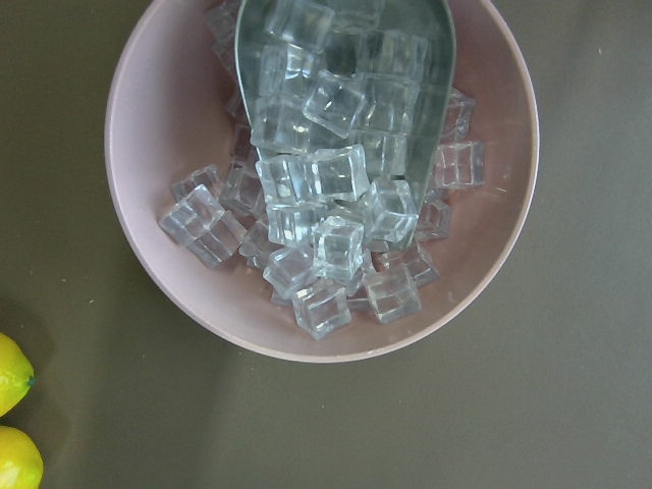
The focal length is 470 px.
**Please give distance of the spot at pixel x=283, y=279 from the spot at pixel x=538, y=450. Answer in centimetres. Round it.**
~23 cm

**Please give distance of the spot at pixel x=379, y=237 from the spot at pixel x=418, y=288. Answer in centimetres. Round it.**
~4 cm

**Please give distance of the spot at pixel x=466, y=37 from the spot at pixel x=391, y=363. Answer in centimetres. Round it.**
~21 cm

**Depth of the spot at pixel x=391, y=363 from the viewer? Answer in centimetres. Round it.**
33 cm, roughly.

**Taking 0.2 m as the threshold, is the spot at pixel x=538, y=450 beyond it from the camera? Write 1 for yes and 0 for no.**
1

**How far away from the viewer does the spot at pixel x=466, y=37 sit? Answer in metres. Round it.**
Close to 0.23 m.

